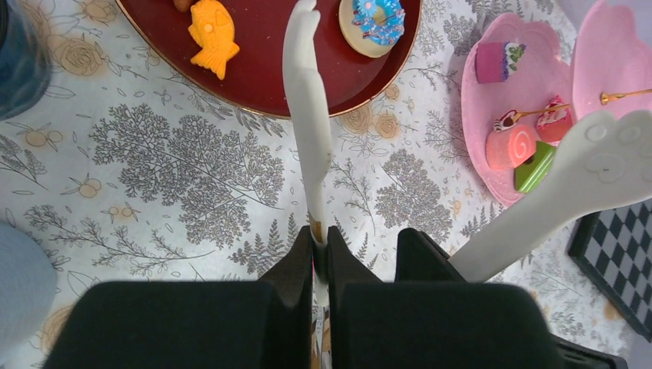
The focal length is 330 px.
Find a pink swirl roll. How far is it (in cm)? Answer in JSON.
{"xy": [510, 149], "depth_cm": 40.4}
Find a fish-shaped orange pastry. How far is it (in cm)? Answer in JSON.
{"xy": [211, 30], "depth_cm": 26.5}
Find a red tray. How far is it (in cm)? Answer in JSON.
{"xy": [356, 74], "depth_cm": 34.4}
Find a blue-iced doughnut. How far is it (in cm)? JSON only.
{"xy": [384, 34], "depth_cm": 32.1}
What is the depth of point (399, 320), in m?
0.032
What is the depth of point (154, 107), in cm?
26.5
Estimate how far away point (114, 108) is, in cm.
25.2
